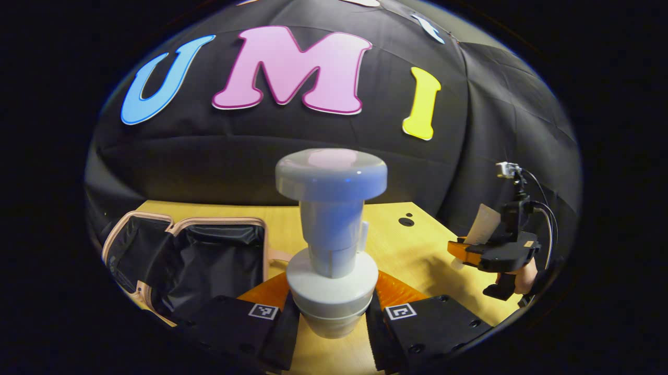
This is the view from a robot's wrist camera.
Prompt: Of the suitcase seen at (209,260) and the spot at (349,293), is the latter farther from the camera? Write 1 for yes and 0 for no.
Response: 0

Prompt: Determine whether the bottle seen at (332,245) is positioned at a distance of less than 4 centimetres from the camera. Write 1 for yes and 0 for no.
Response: 0

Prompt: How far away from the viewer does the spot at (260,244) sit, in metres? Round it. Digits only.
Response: 0.32

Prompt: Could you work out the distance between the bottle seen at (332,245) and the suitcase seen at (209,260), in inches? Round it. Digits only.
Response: 13

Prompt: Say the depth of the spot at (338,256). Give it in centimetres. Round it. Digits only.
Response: 7

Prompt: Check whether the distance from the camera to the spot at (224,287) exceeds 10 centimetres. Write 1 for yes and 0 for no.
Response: 1

